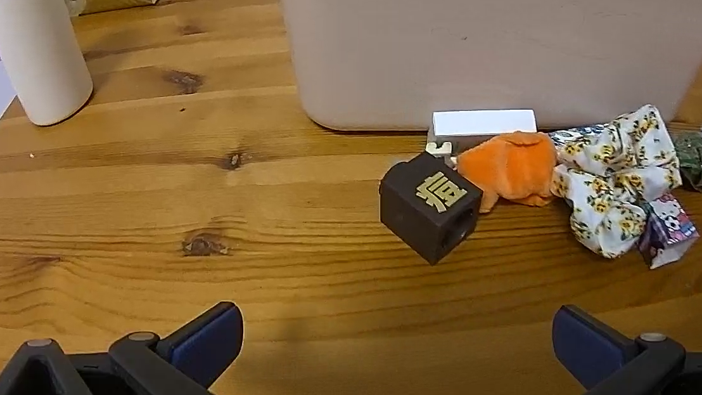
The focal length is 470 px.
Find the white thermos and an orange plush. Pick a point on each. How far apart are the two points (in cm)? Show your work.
White thermos: pixel (34, 28), depth ~ 24.3 cm
Orange plush: pixel (509, 166), depth ~ 23.5 cm
Difference in the image plane ~ 32.7 cm
Depth difference = 24.3 - 23.5 = 0.8 cm
Straight-line distance = sqrt(difference in the image plane**2 + depth difference**2) = sqrt(32.7**2 + 0.8**2) = 32.7 cm
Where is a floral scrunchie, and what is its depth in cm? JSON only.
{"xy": [620, 174], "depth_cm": 22.6}
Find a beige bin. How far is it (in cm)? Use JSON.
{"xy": [481, 35], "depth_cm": 23.0}
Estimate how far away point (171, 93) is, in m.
0.321
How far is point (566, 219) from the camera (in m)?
0.253
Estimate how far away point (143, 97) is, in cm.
31.9
